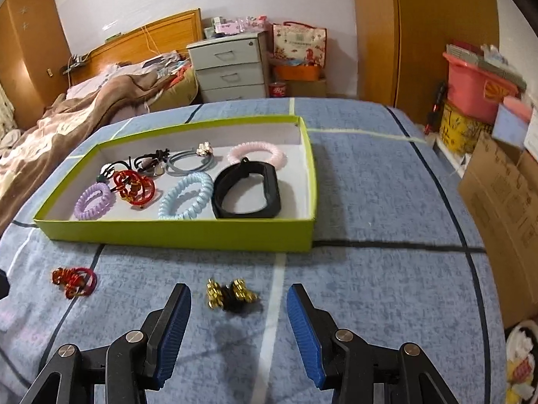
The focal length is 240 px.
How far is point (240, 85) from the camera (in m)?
1.166
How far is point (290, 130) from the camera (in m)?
0.235
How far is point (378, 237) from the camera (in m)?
0.150
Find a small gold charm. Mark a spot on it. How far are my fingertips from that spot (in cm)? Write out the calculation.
Where the fingertips would meet: pixel (239, 296), depth ≈ 12.9 cm
Small gold charm: pixel (243, 294), depth ≈ 13.5 cm
Ahead = object depth - fingertip depth = 13.5 - 12.9 = 0.6 cm
Right of the fingertips ≈ 0.3 cm
Down from the fingertips ≈ 0.1 cm
Straight-line distance = √(ahead² + right² + down²) = √(0.6² + 0.3² + 0.1²) = 0.7 cm
